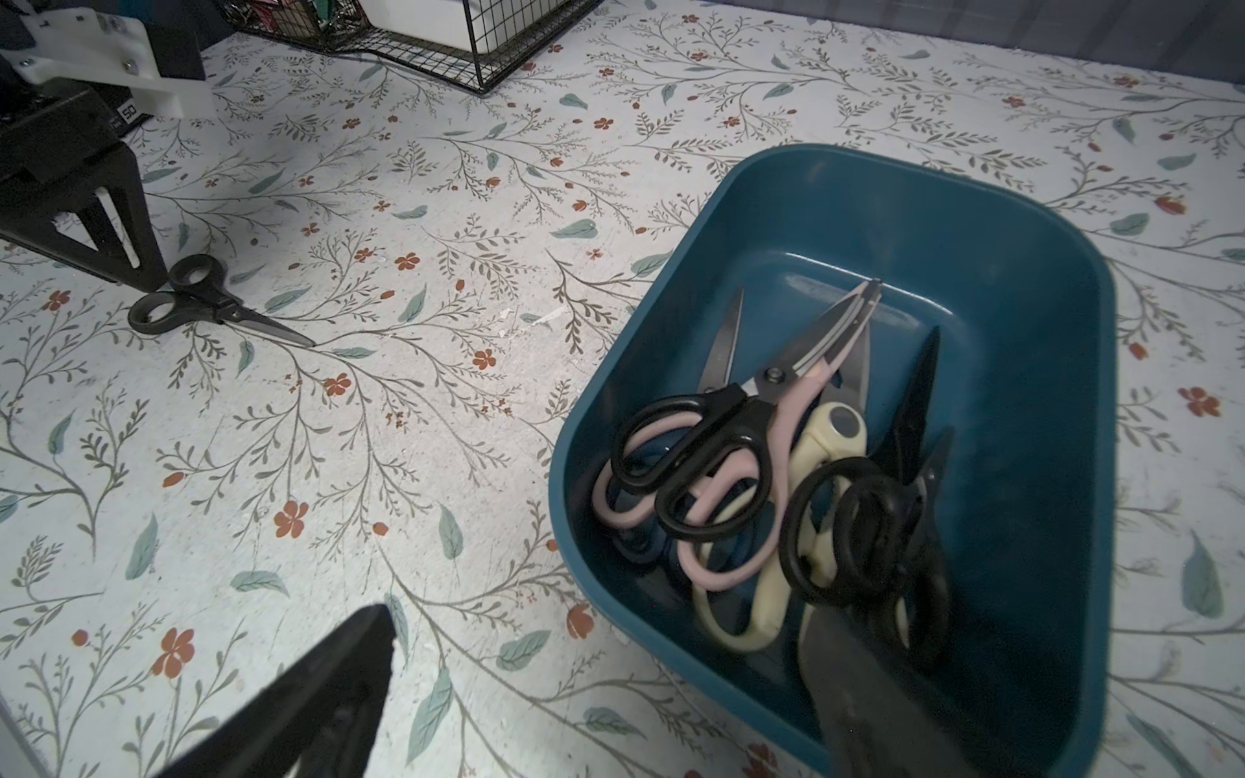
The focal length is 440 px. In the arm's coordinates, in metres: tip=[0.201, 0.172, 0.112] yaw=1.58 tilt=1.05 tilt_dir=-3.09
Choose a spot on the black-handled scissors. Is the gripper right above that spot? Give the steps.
Black-handled scissors: pixel (888, 546)
Spot straight below the gripper: (622, 661)
Gap right in the picture ~ 0.103 m
Gap up in the picture ~ 0.034 m
Picture right, in the arm's axes = (cos(yaw), sin(yaw)) = (cos(1.58), sin(1.58)) = (-0.009, 1.000)
Picture up, in the arm's axes = (-sin(yaw), cos(yaw)) = (-1.000, -0.009)
Move = gap right * picture right + gap up * picture up = 0.103 * (-0.009, 1.000) + 0.034 * (-1.000, -0.009) = (-0.035, 0.103) m
Target = tip + move = (0.201, 0.172) + (-0.035, 0.103) = (0.166, 0.275) m
Length of the move = sqrt((-0.035)**2 + 0.103**2) = 0.109 m
Lined up (within 0.02 m)? 0.109 >= 0.02, so no
